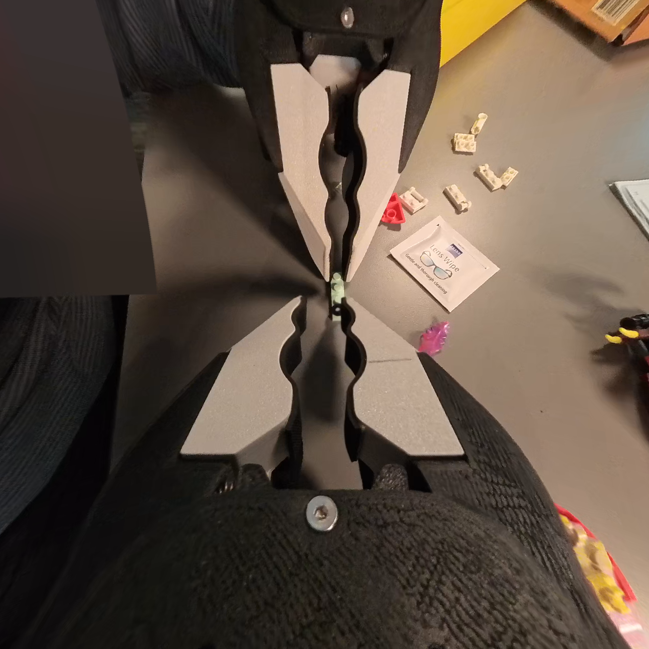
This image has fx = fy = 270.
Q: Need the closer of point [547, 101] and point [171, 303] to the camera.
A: Point [171, 303]
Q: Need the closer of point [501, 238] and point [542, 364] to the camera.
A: Point [542, 364]
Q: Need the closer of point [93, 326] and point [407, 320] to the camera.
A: Point [407, 320]
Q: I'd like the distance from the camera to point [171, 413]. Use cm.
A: Around 7.4 cm
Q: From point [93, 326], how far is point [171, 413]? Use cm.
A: Around 21.0 cm
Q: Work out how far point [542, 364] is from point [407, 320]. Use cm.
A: Around 8.2 cm
